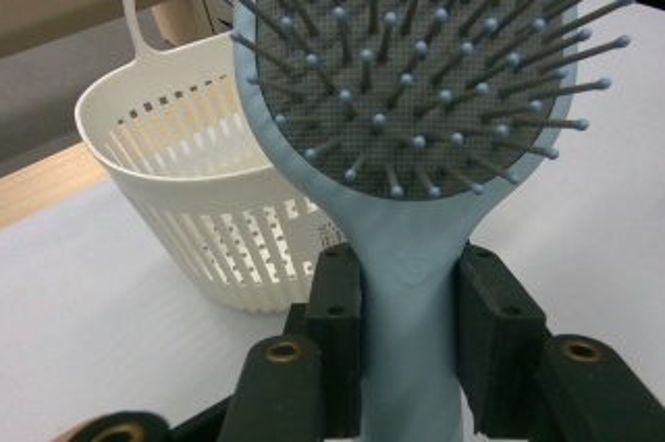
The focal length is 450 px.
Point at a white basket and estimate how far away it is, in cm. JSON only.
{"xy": [244, 233], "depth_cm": 17.7}
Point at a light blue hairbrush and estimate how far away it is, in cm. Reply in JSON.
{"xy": [406, 96], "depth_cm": 8.3}
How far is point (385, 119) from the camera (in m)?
0.084
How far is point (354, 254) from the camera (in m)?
0.099
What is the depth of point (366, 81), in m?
0.082
